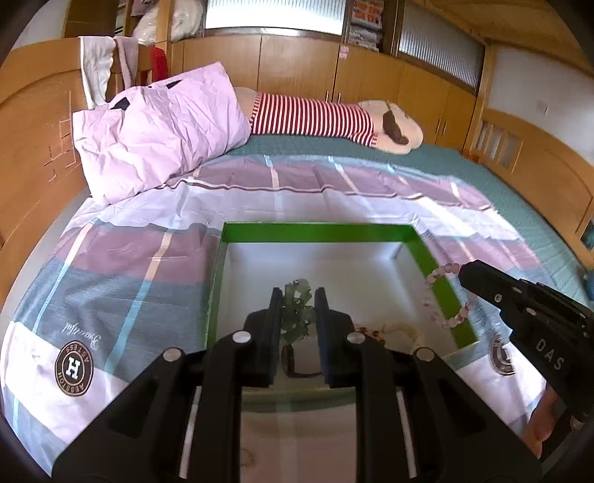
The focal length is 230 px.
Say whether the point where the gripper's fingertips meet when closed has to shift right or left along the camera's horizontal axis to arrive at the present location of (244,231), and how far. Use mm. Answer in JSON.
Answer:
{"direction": "left", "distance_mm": 68}

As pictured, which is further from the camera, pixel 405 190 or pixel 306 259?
pixel 405 190

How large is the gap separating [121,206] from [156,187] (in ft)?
0.342

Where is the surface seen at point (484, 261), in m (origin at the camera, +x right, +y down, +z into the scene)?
(0.416, 0.055, 0.378)

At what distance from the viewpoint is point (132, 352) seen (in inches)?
7.58

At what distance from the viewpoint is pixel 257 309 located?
27.1 centimetres

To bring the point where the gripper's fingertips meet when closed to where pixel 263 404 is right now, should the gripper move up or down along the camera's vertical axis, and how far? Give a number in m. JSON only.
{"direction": "down", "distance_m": 0.134}

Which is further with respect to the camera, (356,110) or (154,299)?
(356,110)

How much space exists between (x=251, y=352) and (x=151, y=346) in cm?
22.4

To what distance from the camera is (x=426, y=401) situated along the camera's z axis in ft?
0.147

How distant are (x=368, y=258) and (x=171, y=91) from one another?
67.9 centimetres

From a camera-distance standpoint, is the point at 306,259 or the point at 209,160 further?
the point at 209,160

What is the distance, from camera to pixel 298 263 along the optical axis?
33.4cm

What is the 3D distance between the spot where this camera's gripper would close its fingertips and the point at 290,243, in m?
0.184

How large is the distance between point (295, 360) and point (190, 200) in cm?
37.1

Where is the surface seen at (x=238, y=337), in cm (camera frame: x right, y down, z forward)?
(-2.1, 3.7, 7.5)

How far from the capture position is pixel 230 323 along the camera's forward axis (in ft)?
0.823

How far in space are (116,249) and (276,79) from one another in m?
1.012

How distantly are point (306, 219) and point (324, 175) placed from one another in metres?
0.197

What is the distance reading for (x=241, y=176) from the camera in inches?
21.12

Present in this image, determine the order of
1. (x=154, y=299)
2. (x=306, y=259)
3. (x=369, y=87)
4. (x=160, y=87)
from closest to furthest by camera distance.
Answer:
(x=154, y=299) < (x=306, y=259) < (x=160, y=87) < (x=369, y=87)

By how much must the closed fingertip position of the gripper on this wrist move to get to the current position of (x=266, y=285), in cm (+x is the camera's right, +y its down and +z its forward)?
(-4.1, 3.1, 17.0)

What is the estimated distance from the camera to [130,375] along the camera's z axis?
170 mm

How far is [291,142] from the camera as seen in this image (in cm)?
79.6

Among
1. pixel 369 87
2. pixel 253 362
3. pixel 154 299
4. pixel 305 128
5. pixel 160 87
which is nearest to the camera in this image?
pixel 253 362

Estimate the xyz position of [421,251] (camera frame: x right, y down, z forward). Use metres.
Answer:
(0.179, 0.022, 0.294)

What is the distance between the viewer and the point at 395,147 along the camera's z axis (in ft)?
2.712
